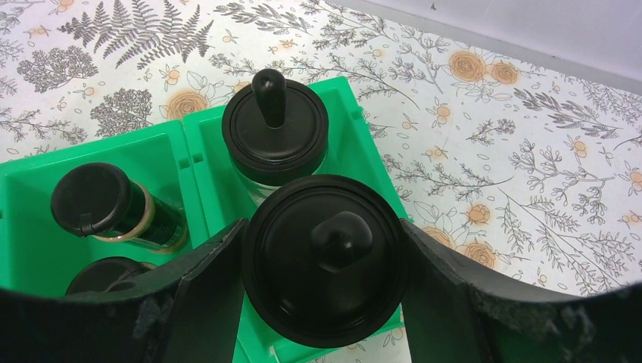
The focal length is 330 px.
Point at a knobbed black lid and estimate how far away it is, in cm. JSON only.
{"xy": [95, 194], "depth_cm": 17.4}
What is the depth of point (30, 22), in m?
0.34
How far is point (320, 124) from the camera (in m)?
0.19
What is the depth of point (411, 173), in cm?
30.3
